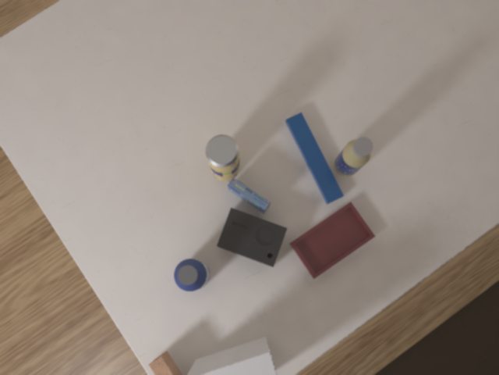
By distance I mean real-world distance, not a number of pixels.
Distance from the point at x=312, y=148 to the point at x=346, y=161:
0.10 meters
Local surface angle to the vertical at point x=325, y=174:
90 degrees
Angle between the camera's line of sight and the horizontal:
81 degrees
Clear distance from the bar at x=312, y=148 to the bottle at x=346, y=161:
0.01 meters
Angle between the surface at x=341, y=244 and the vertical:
90 degrees
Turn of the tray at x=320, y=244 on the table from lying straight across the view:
34 degrees
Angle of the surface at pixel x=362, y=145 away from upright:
90 degrees
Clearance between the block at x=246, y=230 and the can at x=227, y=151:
0.05 meters
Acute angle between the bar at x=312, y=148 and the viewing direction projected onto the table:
27 degrees
